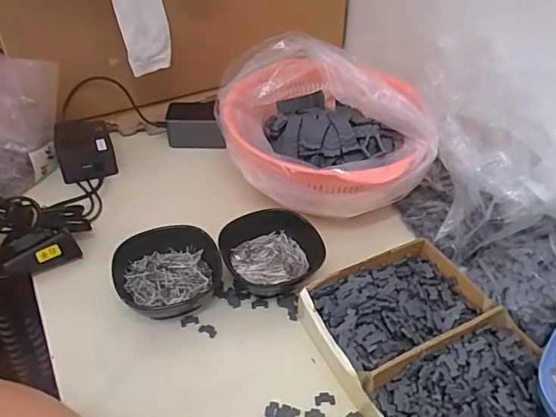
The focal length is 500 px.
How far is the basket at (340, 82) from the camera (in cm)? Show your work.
Opposite edges: (219, 125), (435, 126)
Real size ≈ 27.1 cm
Size in pixels = √((435 - 219)² + (126 - 125)²) = 216 px
Distance from the camera = focal length × real size / size in pixels = 500 × 27.1 / 216 = 62.7 cm
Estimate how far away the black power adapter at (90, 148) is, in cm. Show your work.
Opposite edges: (78, 120), (91, 179)
Real size ≈ 8.3 cm
Size in pixels = √((91 - 78)² + (179 - 120)²) = 60 px
Distance from the camera = focal length × real size / size in pixels = 500 × 8.3 / 60 = 69.2 cm
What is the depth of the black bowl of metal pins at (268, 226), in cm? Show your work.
Opposite edges: (220, 252), (326, 252)
Real size ≈ 11.8 cm
Size in pixels = 326 - 220 = 106 px
Distance from the camera = focal length × real size / size in pixels = 500 × 11.8 / 106 = 55.7 cm
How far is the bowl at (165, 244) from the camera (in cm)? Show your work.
Opposite edges: (111, 270), (223, 270)
Real size ≈ 12.0 cm
Size in pixels = 223 - 111 = 112 px
Distance from the camera = focal length × real size / size in pixels = 500 × 12.0 / 112 = 53.6 cm
